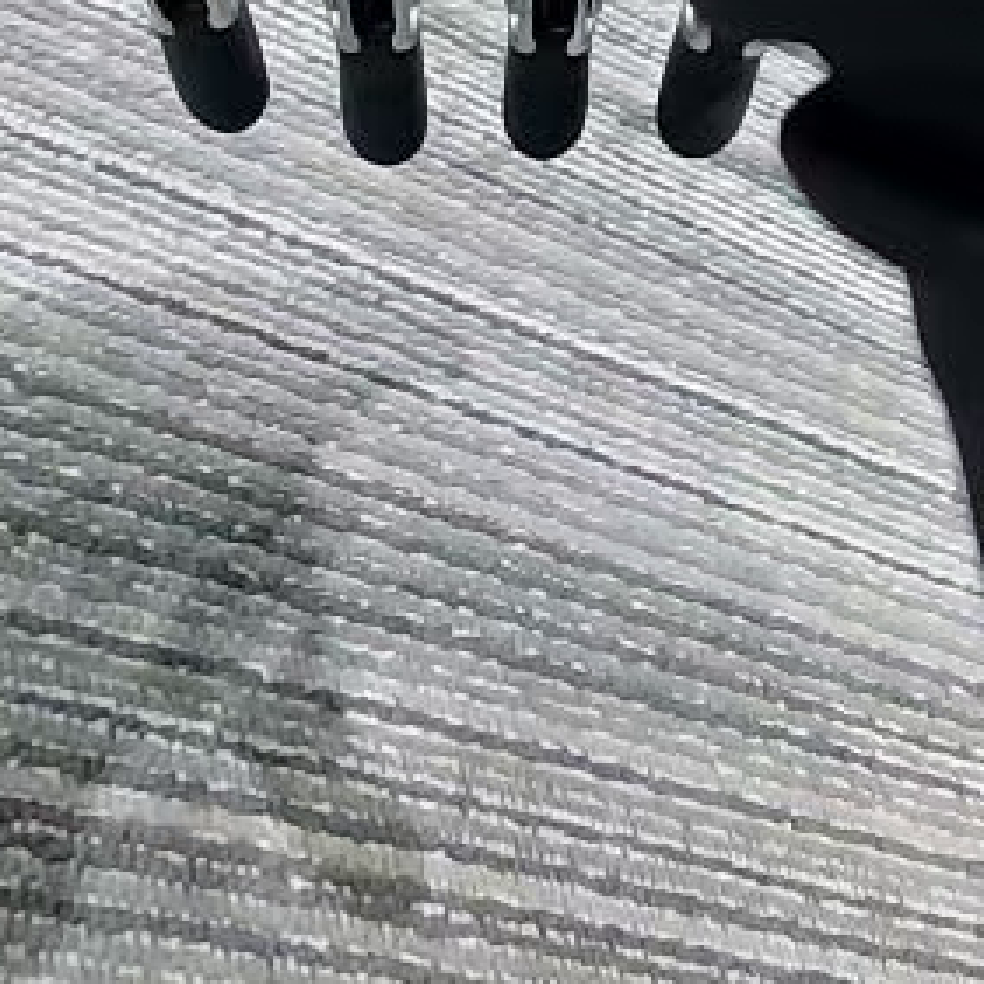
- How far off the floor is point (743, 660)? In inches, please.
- Its height is 0.0 inches.
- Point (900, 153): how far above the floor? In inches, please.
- It's 7.7 inches up.
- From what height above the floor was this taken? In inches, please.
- The camera is at 9.1 inches.
